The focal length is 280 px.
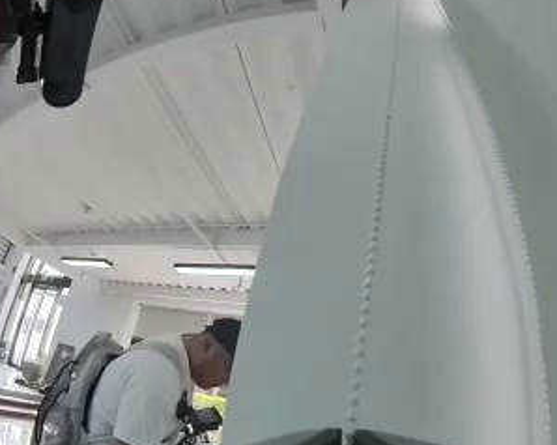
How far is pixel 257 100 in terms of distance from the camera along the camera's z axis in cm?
182.7

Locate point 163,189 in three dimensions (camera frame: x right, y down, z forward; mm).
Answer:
(-1109, -337, 2802)

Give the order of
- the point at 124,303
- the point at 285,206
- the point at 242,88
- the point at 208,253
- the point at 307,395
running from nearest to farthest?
the point at 307,395 < the point at 285,206 < the point at 242,88 < the point at 208,253 < the point at 124,303

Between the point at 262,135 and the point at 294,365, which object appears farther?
the point at 262,135

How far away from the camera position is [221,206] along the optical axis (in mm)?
2843

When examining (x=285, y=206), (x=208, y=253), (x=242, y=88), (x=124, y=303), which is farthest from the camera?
(x=124, y=303)

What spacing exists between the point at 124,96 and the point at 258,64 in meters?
1.03

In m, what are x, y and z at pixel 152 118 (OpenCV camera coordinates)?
(-0.938, -0.783, 2.120)

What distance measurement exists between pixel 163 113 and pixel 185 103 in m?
0.21

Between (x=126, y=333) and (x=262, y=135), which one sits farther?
(x=126, y=333)

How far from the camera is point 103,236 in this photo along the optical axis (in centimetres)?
372.5

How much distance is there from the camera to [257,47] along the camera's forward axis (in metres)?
1.55

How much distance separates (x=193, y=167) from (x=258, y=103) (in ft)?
2.92

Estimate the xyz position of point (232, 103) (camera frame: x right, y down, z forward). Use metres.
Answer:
(-0.309, -0.774, 1.891)

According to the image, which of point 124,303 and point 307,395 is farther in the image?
point 124,303

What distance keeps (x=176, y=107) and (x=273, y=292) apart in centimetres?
212.4

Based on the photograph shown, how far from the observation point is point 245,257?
3.21 m

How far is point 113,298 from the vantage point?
4485mm

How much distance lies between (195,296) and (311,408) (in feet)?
13.66

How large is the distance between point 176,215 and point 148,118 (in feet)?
4.08

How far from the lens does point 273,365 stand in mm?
156

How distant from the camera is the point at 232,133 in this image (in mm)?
2099

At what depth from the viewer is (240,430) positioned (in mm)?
138
